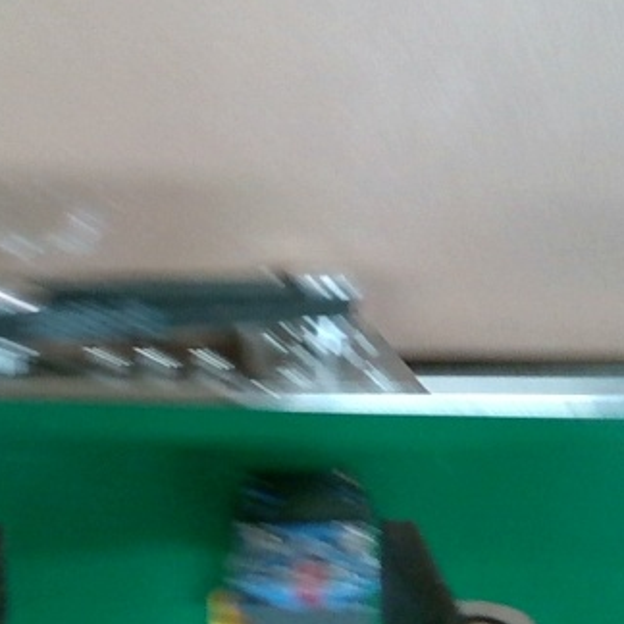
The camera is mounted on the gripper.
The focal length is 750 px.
Q1. Left or right: where is the button seen at (297, 576) relative to the jaws?
A1. right

Q2. What forward distance along the tool axis separates the fingertips from the button seen at (297, 576)? (in millimeters) Digits only.
A2. 25

